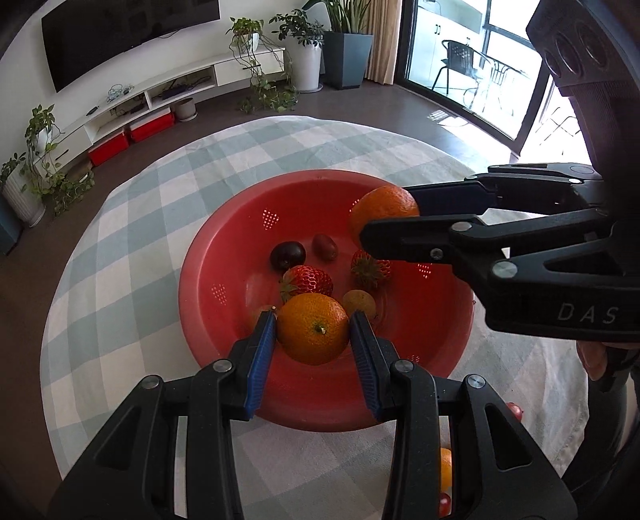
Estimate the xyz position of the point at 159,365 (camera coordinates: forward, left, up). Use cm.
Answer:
(16.0, 12.6, -9.0)

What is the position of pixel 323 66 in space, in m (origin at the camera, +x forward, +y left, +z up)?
(1.735, -0.101, 1.697)

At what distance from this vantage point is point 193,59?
1.29 metres

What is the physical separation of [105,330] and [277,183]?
8.69 inches

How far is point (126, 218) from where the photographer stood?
25.7cm

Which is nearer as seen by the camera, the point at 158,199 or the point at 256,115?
the point at 158,199

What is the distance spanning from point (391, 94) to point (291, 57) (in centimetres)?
94.2

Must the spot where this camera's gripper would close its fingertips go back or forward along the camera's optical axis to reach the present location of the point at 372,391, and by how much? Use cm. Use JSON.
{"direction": "back", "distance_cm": 5.6}

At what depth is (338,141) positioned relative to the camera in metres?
0.34

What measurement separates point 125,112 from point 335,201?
81.77 inches

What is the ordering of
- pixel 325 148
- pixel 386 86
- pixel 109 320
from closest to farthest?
pixel 109 320
pixel 325 148
pixel 386 86

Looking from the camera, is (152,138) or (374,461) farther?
(152,138)

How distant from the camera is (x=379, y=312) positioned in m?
0.19

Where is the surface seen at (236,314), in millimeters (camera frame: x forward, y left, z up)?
(174, 56, -44)

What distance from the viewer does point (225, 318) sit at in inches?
6.22

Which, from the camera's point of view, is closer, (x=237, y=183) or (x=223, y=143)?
(x=237, y=183)

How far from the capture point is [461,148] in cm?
128.2

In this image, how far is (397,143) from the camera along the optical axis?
0.35 meters

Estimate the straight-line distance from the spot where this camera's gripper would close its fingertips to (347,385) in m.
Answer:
0.05

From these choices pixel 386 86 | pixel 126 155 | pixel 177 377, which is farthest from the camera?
pixel 386 86

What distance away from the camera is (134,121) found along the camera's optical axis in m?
1.25

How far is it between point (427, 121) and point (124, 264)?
1.93 meters

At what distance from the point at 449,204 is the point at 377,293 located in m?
0.10

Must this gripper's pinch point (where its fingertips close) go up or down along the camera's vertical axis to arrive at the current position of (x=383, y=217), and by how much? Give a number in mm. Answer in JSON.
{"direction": "up", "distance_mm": 53}

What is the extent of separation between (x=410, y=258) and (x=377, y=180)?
0.423ft

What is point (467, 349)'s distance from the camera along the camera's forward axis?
0.552 ft

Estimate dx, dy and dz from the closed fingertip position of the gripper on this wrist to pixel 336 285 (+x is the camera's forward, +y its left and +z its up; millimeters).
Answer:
(74, -21, 11)
